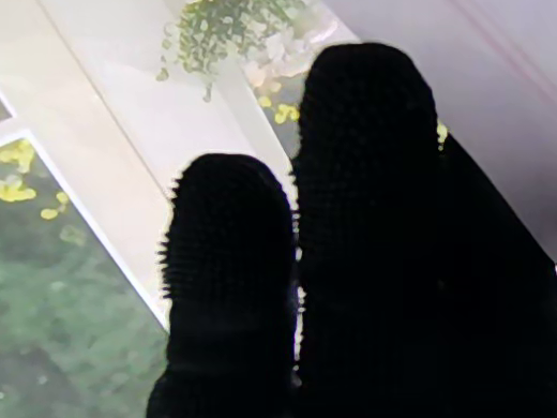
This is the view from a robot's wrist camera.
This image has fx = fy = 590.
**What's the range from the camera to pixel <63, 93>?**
~16.5 inches

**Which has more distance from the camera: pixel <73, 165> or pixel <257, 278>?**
pixel <73, 165>

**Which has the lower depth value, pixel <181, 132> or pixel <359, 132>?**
pixel <359, 132>

